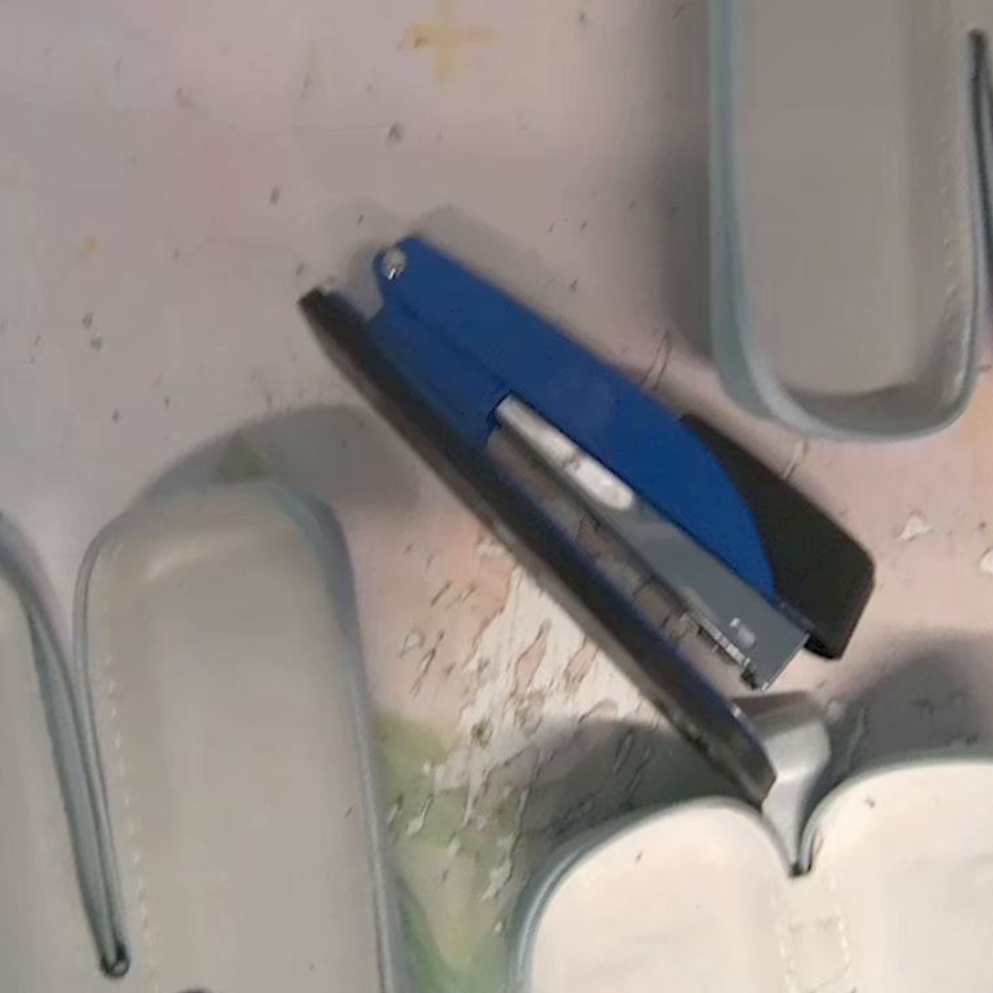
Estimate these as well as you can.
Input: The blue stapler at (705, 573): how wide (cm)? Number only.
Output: 5.1
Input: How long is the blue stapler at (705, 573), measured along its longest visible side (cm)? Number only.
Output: 13.9
